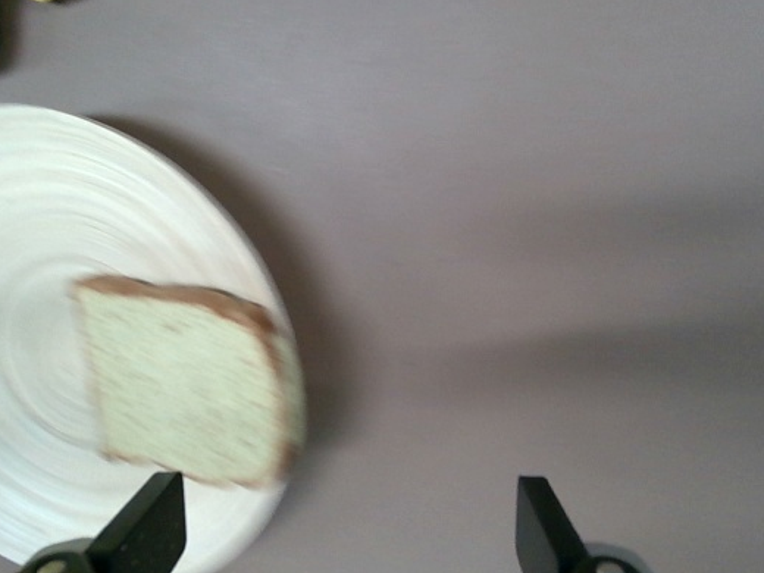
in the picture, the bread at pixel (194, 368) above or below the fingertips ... Above.
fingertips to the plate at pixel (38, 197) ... 0.269 metres.
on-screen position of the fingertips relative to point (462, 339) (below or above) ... Below.
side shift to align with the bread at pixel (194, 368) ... 0.094 metres to the left.
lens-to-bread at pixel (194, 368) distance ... 0.303 metres.
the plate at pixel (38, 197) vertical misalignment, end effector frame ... 0.089 metres up.
